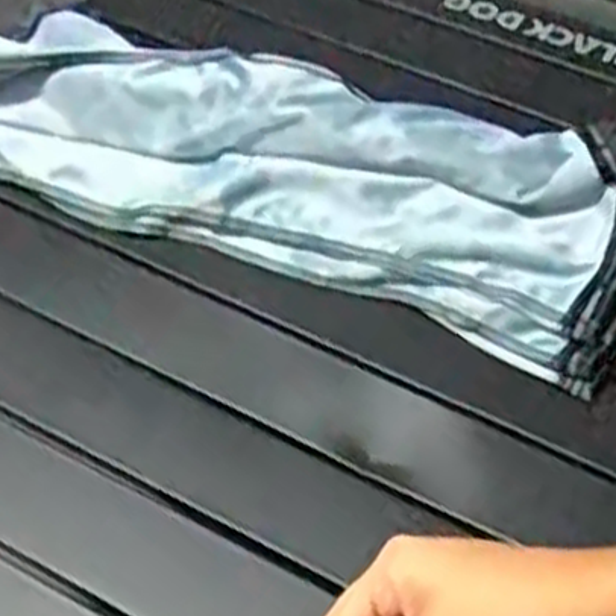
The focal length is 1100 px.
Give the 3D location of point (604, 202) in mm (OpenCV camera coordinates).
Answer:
(166, -59, 608)

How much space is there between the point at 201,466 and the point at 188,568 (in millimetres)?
51

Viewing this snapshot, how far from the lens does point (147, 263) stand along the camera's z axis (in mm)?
641

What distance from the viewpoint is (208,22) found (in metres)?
1.550

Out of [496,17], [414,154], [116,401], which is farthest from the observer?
[496,17]

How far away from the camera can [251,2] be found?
1491mm

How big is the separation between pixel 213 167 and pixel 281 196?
48mm

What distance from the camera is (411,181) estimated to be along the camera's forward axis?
0.631 metres

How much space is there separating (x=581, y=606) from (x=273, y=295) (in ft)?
0.970

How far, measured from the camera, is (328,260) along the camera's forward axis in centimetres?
62.0

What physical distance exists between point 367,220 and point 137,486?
0.642 ft

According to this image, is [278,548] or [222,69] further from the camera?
[222,69]

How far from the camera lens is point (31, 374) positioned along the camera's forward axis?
0.579 metres

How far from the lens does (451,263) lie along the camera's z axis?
0.596m

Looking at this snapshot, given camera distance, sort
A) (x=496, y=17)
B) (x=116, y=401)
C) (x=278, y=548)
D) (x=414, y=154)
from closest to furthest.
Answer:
(x=278, y=548) < (x=116, y=401) < (x=414, y=154) < (x=496, y=17)

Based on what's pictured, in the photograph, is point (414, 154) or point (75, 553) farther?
point (414, 154)

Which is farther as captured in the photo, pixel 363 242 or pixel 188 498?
pixel 363 242

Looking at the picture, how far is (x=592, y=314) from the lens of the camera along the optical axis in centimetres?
56.6

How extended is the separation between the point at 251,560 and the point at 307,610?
38mm

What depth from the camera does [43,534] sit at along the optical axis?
534mm

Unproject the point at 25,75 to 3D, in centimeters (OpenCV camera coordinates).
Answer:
(-17.1, -14.2, 69.9)

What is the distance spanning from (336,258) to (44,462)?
188 mm

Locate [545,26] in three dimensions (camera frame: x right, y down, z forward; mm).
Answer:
(169, -201, 779)
